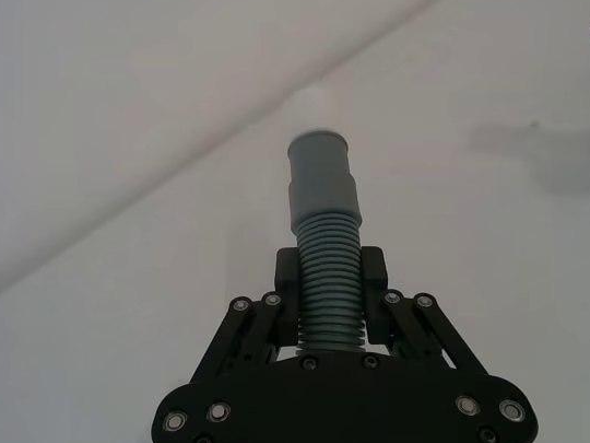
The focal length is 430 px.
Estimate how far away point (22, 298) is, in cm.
26.0
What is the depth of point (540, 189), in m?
0.25
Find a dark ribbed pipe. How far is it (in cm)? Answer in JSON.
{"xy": [328, 290], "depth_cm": 15.1}
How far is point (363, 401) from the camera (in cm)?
10.7
